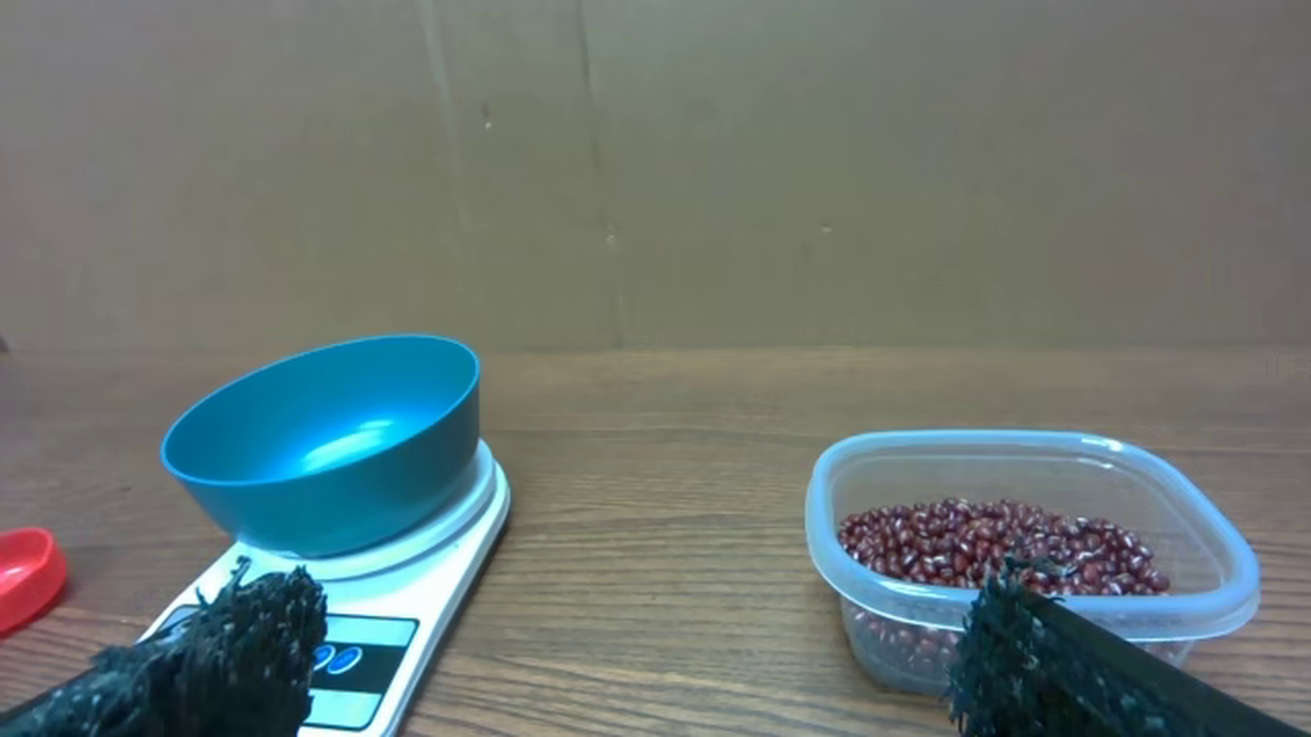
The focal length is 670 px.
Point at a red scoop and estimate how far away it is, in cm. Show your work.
Position in the image: (33, 566)
Opposite edges: (33, 529), (33, 615)
Apparent span = 615 - 529 = 86 px
Physical span: about 5.1 cm
Depth = focal length * physical span / apparent span = 670 * 5.1 / 86 = 39.7 cm
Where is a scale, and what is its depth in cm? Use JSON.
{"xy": [394, 584], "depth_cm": 34.4}
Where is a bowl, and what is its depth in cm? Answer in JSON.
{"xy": [339, 488], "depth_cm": 31.0}
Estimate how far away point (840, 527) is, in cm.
32.5
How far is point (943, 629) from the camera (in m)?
0.238
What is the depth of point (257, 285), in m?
0.714
